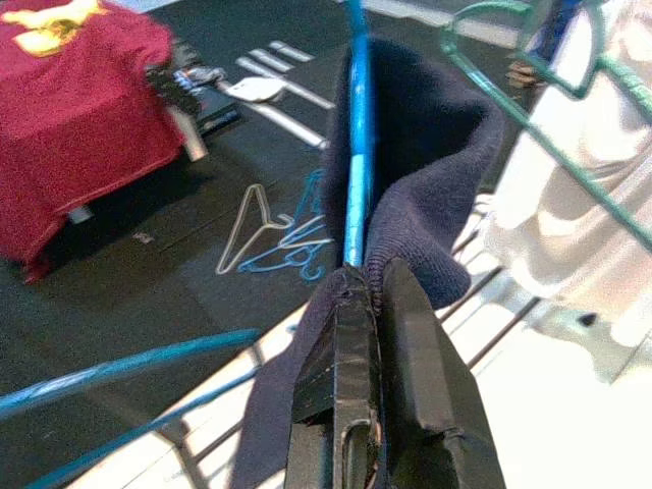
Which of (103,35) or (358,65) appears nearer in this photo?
(358,65)

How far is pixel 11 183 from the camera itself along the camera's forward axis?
986 millimetres

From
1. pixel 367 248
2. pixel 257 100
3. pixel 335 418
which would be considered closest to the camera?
pixel 335 418

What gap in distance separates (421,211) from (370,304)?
0.058 meters

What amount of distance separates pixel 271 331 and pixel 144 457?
360mm

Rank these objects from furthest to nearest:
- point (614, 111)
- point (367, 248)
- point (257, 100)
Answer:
1. point (257, 100)
2. point (614, 111)
3. point (367, 248)

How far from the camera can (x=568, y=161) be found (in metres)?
0.671

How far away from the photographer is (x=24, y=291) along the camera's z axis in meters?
1.098

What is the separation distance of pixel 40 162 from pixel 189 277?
1.454 feet

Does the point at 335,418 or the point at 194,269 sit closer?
the point at 335,418

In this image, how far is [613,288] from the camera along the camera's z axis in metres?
0.805

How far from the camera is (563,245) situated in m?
0.798

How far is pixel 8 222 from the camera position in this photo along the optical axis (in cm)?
102.2

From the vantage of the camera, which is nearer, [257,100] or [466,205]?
[466,205]

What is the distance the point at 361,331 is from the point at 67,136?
115.6 centimetres

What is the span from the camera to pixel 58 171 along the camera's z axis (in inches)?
39.68

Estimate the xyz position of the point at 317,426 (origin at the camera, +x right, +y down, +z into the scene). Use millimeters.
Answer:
(-2, 29, 65)

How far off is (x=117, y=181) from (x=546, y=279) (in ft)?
3.512

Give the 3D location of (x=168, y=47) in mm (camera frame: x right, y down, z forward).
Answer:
(-437, -536, 1115)

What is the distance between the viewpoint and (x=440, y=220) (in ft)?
0.469

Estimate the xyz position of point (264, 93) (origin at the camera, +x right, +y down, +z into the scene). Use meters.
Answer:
(-0.255, -0.591, 1.610)

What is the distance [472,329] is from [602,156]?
473mm

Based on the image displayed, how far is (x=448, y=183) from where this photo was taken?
14.1cm
